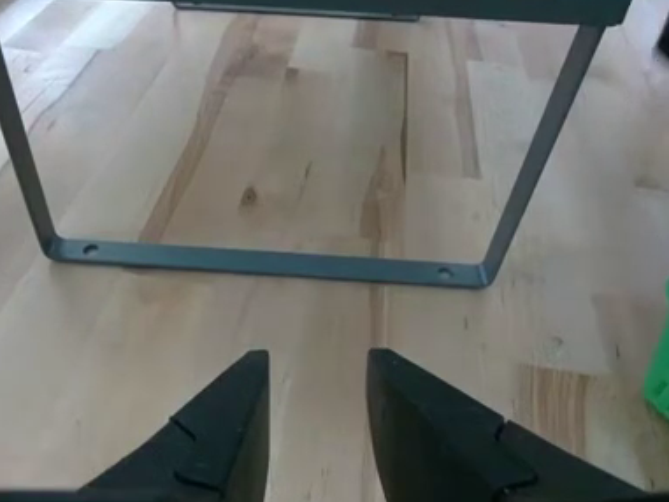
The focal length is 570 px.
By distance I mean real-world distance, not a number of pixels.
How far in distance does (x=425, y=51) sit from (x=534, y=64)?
3.26 inches

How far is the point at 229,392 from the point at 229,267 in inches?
7.46

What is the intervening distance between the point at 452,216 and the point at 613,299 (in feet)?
0.28

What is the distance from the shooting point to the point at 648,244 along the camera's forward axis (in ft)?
1.02

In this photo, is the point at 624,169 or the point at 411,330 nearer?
the point at 411,330

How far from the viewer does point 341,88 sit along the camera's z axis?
0.40 metres

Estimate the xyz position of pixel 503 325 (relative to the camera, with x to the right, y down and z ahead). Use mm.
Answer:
(74, 33, 262)

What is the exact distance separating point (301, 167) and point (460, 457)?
0.28 metres

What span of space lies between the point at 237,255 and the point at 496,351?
0.12m

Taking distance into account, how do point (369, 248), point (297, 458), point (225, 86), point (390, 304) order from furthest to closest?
point (225, 86)
point (369, 248)
point (390, 304)
point (297, 458)

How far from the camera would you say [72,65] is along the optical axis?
0.40m

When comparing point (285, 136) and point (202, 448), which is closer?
point (202, 448)

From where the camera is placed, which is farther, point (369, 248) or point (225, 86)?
point (225, 86)

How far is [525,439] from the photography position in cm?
7.2

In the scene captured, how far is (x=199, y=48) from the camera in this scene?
430 mm

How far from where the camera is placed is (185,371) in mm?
225

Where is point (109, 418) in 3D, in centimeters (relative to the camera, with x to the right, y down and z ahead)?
(-8.6, 6.4, 20.6)

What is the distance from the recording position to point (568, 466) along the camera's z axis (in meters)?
0.07

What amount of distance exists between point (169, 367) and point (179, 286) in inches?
1.77

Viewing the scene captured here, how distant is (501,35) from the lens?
19.16 inches

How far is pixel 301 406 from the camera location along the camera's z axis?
0.722 feet

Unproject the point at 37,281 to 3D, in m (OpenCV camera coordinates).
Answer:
(-0.138, 0.014, 0.250)

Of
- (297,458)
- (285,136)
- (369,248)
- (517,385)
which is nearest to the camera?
(297,458)
